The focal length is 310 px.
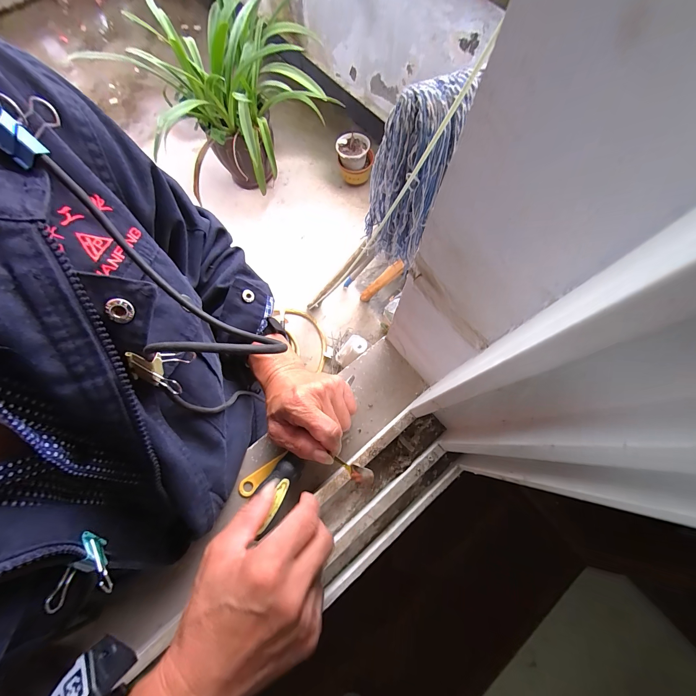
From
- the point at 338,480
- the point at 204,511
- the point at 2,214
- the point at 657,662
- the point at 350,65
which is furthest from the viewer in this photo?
the point at 350,65

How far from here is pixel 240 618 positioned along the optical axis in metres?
0.193

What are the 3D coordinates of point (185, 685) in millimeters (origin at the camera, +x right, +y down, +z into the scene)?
(-98, 203, 185)

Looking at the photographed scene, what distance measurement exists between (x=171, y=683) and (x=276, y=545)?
9.1cm

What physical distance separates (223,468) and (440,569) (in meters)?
0.620

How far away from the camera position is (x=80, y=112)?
0.197 meters

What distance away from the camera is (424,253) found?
21.4cm

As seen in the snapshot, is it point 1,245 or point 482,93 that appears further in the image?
point 1,245

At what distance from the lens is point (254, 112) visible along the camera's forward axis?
1197 millimetres

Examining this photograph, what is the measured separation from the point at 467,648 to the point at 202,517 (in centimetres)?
64.9

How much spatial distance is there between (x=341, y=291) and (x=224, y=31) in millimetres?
1075

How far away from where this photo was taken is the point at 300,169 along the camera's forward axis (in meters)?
1.566

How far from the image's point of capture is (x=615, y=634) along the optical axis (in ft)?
3.589

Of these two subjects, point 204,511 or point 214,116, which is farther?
point 214,116

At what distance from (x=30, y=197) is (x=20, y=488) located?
0.521 feet

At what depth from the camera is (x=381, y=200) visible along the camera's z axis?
0.482m

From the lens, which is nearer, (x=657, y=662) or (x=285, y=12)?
(x=657, y=662)

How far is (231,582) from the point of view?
203 mm

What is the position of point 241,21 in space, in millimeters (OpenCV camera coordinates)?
(-390, -1194, 1123)

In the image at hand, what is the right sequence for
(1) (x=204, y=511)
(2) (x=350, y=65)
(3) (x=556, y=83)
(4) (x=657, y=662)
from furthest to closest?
(2) (x=350, y=65) > (4) (x=657, y=662) > (1) (x=204, y=511) > (3) (x=556, y=83)

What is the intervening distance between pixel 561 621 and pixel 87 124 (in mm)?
1684

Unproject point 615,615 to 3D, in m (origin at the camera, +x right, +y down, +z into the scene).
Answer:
(0.958, 0.955, 1.098)

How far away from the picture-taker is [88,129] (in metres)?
0.201
